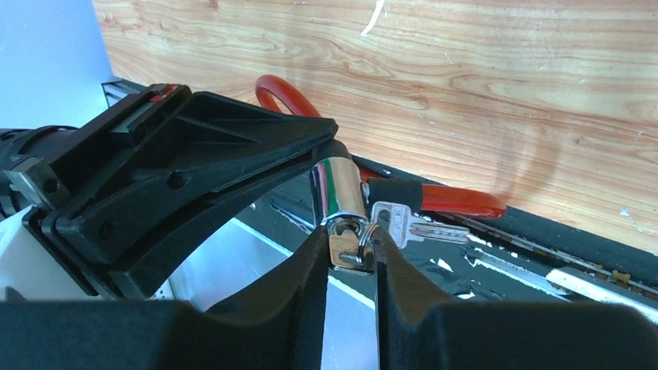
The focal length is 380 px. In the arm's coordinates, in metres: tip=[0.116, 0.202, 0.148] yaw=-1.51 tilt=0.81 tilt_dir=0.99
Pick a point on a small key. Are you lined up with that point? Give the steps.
Small key: at (410, 225)
Where the gripper would land if it went straight down: (382, 220)
Error right in the image: about 0.005 m
Error up in the image: about -0.006 m
Image right, in the arm's axes = (cos(yaw), sin(yaw)) = (cos(-1.51), sin(-1.51)) = (0.061, -0.998)
Image up, in the arm's axes = (-sin(yaw), cos(yaw)) = (0.998, 0.061)
Move = error right * image right + error up * image up = 0.005 * (0.061, -0.998) + (-0.006) * (0.998, 0.061) = (-0.006, -0.005) m
Target = tip + move = (0.116, 0.202) + (-0.006, -0.005) = (0.110, 0.197) m
Length of the move = sqrt((-0.006)^2 + (-0.005)^2) = 0.008 m
Lined up (within 0.02 m)? 0.008 < 0.02, so yes
